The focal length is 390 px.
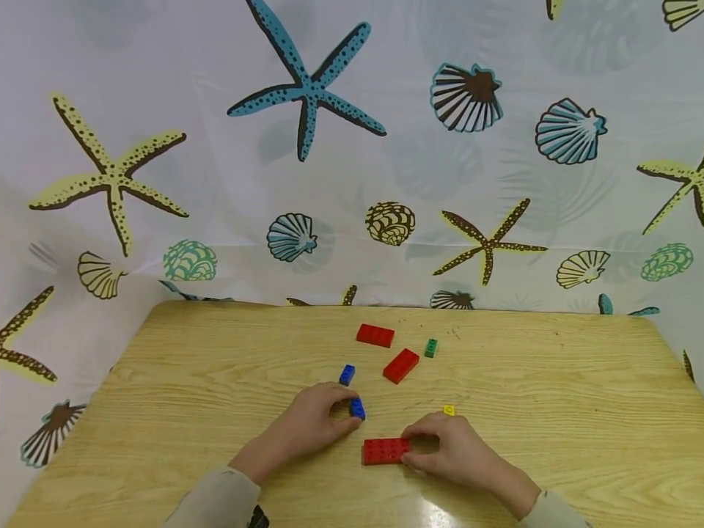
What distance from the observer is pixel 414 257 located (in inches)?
27.20

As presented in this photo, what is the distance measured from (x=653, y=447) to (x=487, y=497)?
0.279 meters

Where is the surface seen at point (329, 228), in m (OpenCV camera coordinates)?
(-0.036, -0.066, 0.670)

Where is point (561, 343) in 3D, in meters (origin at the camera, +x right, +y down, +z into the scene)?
(0.402, 0.169, 0.701)

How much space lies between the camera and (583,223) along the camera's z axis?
0.599m

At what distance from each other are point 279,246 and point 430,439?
0.419m

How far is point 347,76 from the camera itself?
1.578 ft

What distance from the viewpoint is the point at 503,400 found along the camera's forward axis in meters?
0.610

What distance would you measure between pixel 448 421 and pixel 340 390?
15.6 centimetres

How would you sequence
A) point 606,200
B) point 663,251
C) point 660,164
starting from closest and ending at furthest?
1. point 660,164
2. point 606,200
3. point 663,251

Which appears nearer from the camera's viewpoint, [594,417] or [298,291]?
[594,417]

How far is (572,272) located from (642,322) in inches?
8.76

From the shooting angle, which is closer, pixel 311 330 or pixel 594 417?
pixel 594 417

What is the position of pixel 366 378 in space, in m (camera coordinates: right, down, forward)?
(0.026, 0.211, 0.651)

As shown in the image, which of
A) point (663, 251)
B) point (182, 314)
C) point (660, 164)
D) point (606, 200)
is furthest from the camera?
point (182, 314)

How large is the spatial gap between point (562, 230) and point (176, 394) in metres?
0.689

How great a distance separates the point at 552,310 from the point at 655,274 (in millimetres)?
202

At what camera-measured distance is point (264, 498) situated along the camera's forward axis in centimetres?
52.5

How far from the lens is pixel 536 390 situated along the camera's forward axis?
24.52 inches

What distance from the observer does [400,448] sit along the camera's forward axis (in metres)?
0.541

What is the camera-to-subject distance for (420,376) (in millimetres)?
652

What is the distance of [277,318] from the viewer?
778 mm

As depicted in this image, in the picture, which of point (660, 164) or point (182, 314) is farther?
point (182, 314)
